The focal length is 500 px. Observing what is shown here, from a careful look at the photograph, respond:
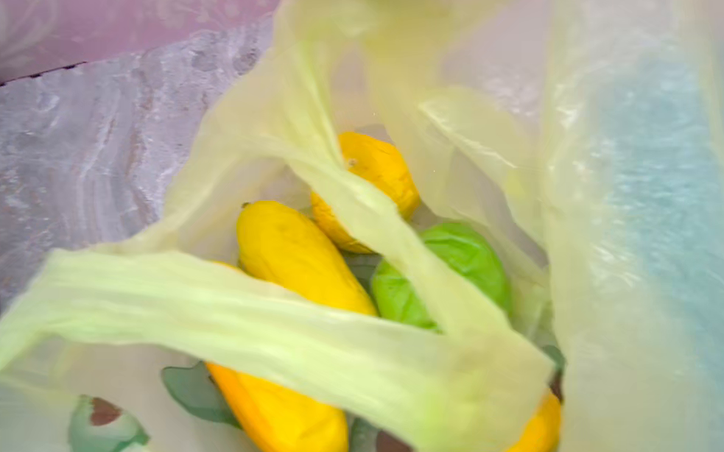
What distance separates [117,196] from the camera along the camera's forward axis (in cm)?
37.0

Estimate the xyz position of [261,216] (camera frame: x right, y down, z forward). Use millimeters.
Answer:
(-56, -4, 287)

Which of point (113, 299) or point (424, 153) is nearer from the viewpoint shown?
point (113, 299)

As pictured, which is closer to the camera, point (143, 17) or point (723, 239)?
point (723, 239)

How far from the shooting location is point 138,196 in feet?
1.214

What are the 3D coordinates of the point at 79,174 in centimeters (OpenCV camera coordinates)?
(-20.8, -3.3, 38.3)

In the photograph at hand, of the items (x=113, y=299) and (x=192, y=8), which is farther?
(x=192, y=8)

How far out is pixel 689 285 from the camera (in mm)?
144

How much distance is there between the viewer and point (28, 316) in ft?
0.376

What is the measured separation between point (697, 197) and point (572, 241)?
0.037m

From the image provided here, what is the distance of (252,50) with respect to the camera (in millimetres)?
488

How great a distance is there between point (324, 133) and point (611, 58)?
3.93 inches

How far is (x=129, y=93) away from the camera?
1.457 feet

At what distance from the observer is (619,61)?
0.160 metres

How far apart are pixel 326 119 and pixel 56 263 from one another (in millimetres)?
106

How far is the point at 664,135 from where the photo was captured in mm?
152

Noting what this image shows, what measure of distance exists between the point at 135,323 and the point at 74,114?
38.7 centimetres
